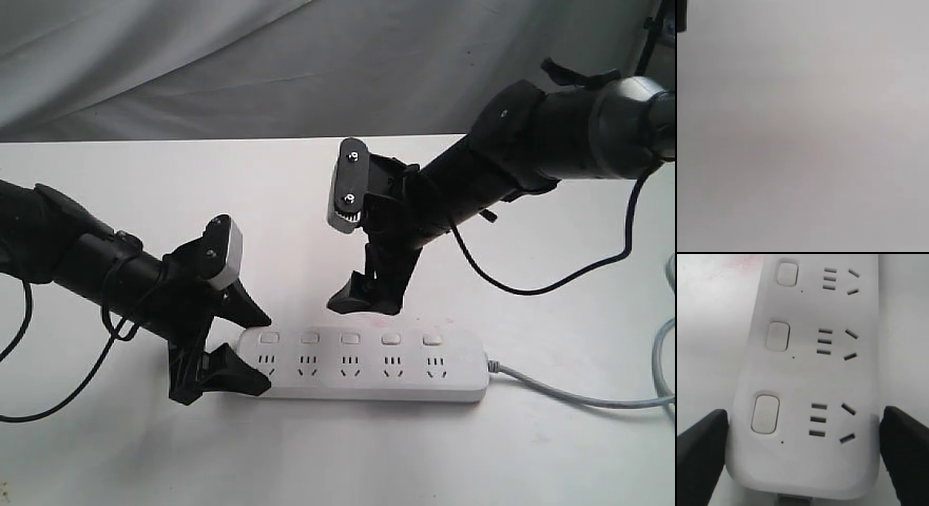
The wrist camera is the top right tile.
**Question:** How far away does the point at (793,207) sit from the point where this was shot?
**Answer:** 20.2 cm.

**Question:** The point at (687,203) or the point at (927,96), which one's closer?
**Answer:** The point at (687,203).

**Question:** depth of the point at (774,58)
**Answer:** 21.5 cm.

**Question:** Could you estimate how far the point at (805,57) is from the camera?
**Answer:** 21.7 cm.

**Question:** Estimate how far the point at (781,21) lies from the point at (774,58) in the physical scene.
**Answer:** 1.9 cm.

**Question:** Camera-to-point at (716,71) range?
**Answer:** 20.8 cm.

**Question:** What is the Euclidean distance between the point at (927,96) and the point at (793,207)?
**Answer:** 8.3 cm.

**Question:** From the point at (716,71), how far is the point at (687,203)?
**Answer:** 5.7 cm.

